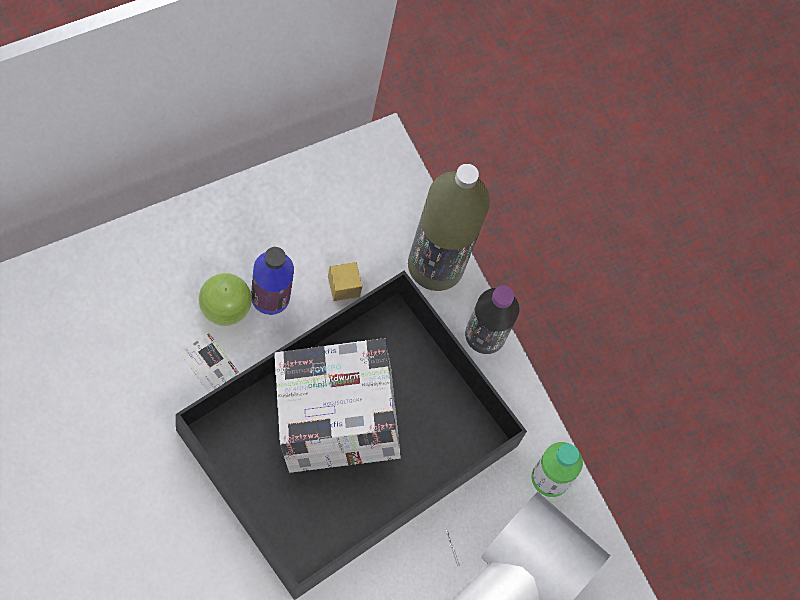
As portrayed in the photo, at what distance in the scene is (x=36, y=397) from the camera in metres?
2.361

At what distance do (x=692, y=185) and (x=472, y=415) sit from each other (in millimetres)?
1203

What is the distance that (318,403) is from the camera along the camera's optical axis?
2.277 meters

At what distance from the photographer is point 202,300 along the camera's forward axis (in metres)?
2.390

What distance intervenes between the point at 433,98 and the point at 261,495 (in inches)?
52.44

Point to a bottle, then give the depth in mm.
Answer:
[448,228], 2294 mm

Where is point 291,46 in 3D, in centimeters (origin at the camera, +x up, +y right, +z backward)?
(37.3, -16.0, -241.6)

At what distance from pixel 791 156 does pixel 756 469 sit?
0.708m

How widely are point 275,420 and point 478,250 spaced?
1.032 m

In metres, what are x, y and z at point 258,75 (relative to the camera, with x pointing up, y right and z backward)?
(0.335, -0.211, -2.449)

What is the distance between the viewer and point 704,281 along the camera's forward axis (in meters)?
3.356

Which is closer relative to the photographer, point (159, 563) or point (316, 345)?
point (159, 563)

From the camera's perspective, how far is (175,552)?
230.0 centimetres

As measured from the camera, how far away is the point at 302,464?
2303 mm

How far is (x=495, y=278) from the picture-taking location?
10.836ft

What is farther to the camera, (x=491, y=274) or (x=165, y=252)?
(x=491, y=274)

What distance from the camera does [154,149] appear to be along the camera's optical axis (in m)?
2.509

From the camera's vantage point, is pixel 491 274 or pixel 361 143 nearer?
pixel 361 143
